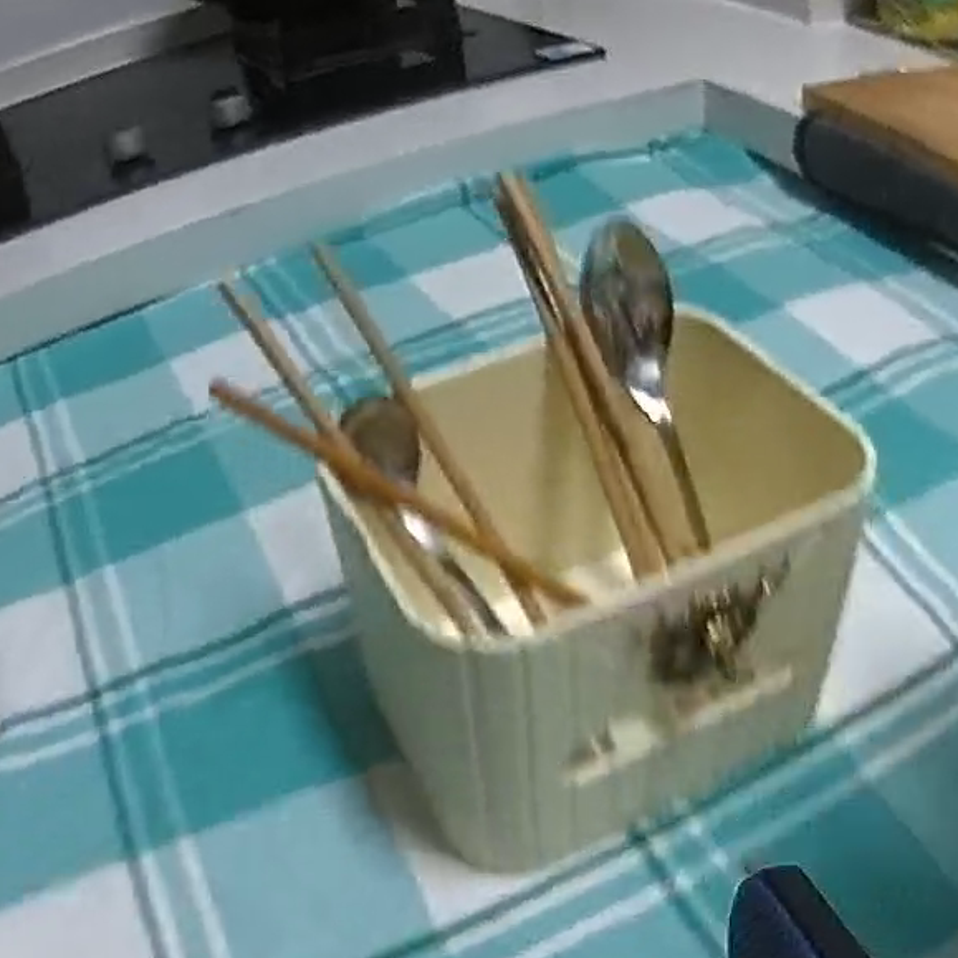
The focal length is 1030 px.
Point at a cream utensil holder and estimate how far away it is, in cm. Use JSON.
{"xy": [548, 740], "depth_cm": 29.8}
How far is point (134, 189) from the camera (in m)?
0.73
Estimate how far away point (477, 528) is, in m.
0.36
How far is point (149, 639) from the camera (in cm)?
46.8
